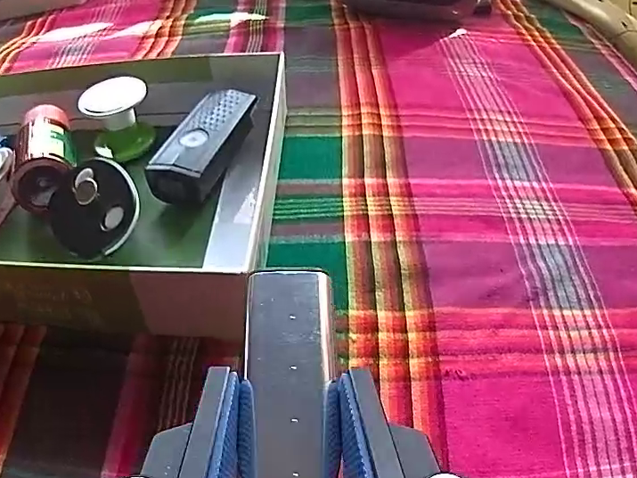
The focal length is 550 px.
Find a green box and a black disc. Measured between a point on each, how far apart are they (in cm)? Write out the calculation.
Green box: pixel (37, 292), depth ~ 17.8 cm
Black disc: pixel (95, 205), depth ~ 21.5 cm
Difference across the image ~ 3.4 cm
Depth difference = 21.5 - 17.8 = 3.7 cm
Total distance = sqrt(difference across the image**2 + depth difference**2) = sqrt(3.4**2 + 3.7**2) = 5.0 cm
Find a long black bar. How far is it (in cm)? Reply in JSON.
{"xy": [288, 362], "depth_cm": 12.2}
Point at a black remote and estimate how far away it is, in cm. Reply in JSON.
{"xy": [201, 144], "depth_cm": 23.1}
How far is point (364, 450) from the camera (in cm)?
8.9
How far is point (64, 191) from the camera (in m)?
0.22
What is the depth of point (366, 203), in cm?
23.5
